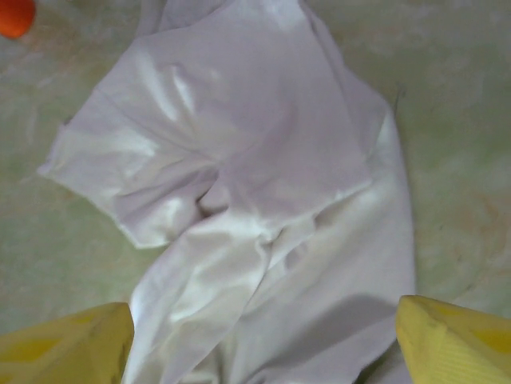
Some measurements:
Horizontal direction the cloth at column 229, row 143 must be moved in the image to align with the gripper: right.
Increasing the gripper's distance from the orange bottle requires a lateral move to the right.
Looking at the image, the cloth at column 229, row 143 is positioned relative to the orange bottle in this vertical direction: down.
